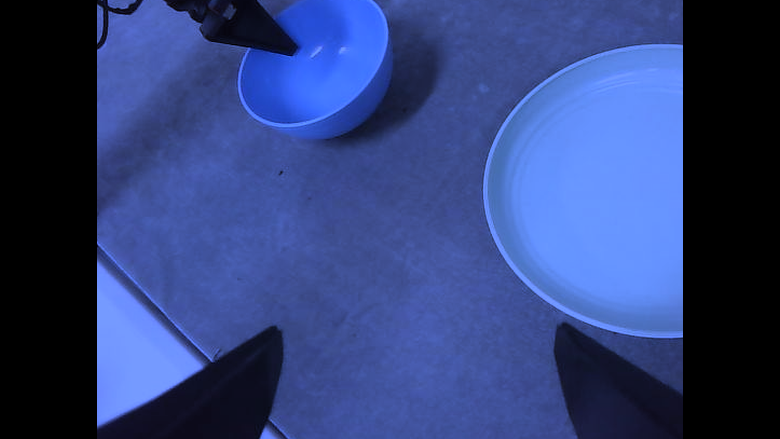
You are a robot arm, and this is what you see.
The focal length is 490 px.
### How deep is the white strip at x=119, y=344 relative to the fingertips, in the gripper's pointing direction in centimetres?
24.5 cm

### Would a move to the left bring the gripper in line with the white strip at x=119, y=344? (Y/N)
Y

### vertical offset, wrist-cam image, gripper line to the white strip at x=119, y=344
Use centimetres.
Down: 17.3 cm

